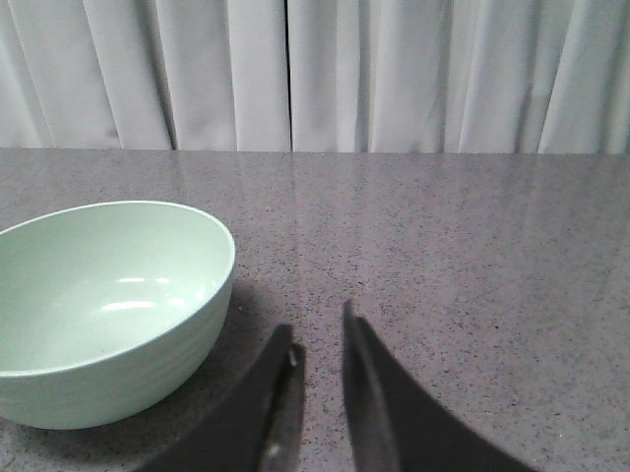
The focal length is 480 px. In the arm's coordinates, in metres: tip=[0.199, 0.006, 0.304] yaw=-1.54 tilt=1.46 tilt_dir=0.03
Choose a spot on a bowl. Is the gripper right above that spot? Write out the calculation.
Bowl: at (116, 287)
Spot straight below the gripper: below the image
Error right in the image ≈ -0.180 m
Error up in the image ≈ 0.261 m
Image right, in the arm's axes = (cos(yaw), sin(yaw)) = (cos(-1.54), sin(-1.54)) = (0.031, -1.000)
Image up, in the arm's axes = (-sin(yaw), cos(yaw)) = (1.000, 0.031)
Move = error right × image right + error up × image up = -0.180 × (0.031, -1.000) + 0.261 × (1.000, 0.031) = (0.255, 0.188) m
New position = tip + move = (0.199, 0.006) + (0.255, 0.188) = (0.454, 0.194) m
Distance to move = √(0.255² + 0.188²) = 0.317 m
Lined up (within 0.02 m)? 0.317 ≥ 0.02, so no
